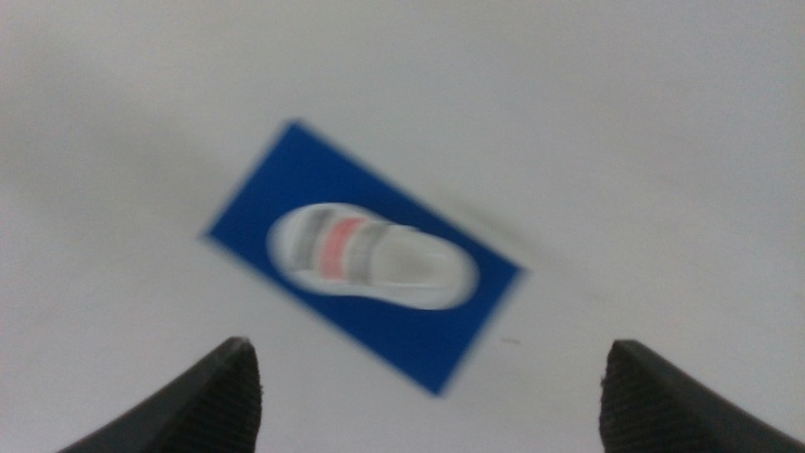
grip width for the mat seen at (278, 176): 10 cm
est. length of the mat seen at (278, 176): 19 cm
measured distance the shoe seen at (371, 257) to the mat seen at (278, 176): 10 cm
